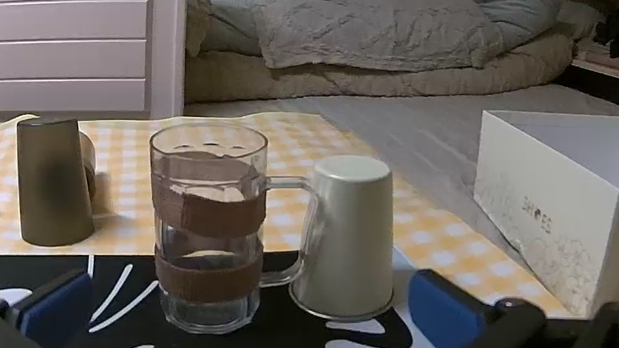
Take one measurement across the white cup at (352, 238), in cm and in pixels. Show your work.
Real size ≈ 6.4 cm
Edge pixels: (304, 238), (393, 238)
Size in the image = 393 − 304 = 89 px
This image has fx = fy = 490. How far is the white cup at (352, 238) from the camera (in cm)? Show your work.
Depth = focal length × real size ÷ size in the image = 490 × 6.4 ÷ 89 = 35.2 cm
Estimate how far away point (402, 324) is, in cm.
32.4
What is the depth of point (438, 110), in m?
1.030
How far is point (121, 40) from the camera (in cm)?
84.7
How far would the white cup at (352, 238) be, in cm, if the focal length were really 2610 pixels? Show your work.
Depth = focal length × real size ÷ size in the image = 2610 × 6.4 ÷ 89 = 187.7 cm
